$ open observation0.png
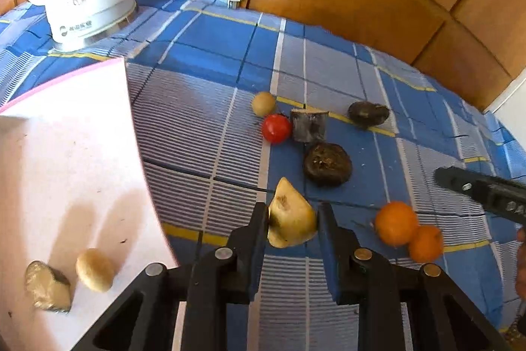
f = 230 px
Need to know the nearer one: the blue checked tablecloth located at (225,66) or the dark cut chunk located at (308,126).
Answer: The dark cut chunk.
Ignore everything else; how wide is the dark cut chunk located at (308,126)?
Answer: Approximately 1.2 inches.
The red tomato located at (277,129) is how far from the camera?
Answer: Approximately 7.9 inches.
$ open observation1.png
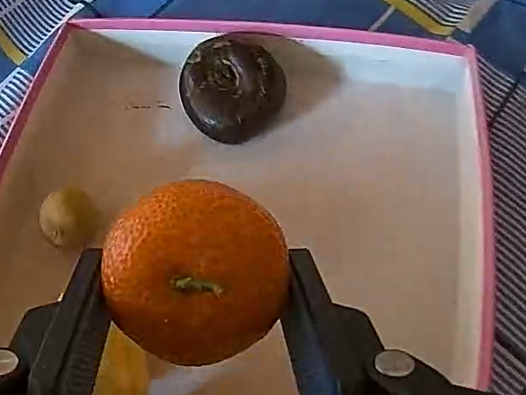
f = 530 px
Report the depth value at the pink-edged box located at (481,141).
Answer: Approximately 6.8 inches.
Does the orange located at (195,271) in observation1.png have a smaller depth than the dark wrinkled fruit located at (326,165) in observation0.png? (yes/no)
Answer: Yes.
